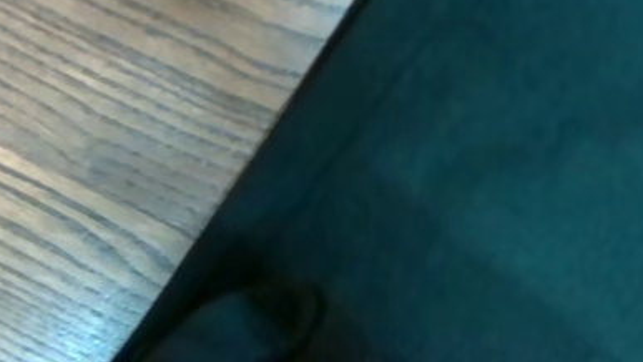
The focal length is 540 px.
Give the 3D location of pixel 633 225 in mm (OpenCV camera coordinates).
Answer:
(84, 12, 156)

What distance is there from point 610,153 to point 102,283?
0.145 m

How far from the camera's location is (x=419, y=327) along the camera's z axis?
158mm

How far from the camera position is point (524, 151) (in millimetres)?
152

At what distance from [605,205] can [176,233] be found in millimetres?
117

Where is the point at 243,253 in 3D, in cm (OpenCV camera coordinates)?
(-2.3, 2.1, 15.2)

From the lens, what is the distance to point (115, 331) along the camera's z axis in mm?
153

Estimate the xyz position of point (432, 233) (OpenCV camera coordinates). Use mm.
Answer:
(30, 15, 154)

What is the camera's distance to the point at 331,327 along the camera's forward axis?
157mm

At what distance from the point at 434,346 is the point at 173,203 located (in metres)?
0.085

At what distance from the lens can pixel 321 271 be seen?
155 mm

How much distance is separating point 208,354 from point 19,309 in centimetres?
5.9

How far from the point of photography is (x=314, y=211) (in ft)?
0.497

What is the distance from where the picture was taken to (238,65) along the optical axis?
144 mm

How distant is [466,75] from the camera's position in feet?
0.486

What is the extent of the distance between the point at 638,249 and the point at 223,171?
116 mm

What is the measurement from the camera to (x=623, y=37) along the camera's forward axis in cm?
14.8

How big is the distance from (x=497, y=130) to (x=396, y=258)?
1.71 inches
